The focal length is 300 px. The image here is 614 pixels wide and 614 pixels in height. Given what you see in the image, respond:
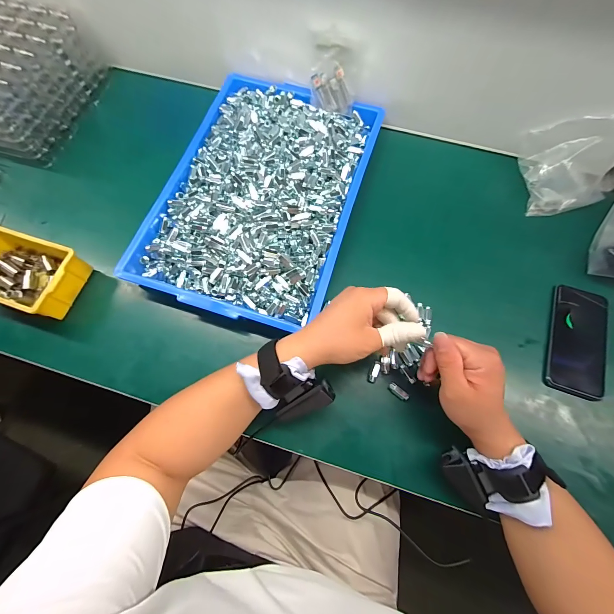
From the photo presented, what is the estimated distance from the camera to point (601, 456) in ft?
1.207

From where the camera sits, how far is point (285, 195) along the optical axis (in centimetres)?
43.4

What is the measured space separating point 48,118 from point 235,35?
355mm

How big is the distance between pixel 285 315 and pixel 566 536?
38.6cm

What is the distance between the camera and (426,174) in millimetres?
562

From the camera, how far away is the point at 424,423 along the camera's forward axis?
0.382 meters

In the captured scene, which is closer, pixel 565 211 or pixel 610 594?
pixel 610 594

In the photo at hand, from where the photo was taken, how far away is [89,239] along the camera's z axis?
1.625ft

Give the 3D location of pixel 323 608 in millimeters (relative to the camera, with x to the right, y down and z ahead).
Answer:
(19, 347, 341)

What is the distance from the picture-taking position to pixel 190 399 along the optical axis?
33.2 centimetres

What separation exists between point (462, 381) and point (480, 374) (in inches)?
0.72

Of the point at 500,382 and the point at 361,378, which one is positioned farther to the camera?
the point at 361,378

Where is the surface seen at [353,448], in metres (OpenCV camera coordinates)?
(0.060, 0.185, 0.386)

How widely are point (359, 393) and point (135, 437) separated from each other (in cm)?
27.1

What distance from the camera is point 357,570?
1.368 ft

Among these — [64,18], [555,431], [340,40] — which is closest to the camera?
[555,431]

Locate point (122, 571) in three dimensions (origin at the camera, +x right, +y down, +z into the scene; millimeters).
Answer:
(-135, 194, 217)

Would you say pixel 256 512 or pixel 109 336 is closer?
pixel 109 336

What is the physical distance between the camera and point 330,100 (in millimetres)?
509

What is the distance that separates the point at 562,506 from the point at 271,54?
76.9 cm

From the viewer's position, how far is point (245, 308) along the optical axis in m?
0.400

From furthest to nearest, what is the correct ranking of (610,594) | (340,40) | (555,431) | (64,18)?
(64,18), (340,40), (555,431), (610,594)

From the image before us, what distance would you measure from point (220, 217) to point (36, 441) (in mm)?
1300
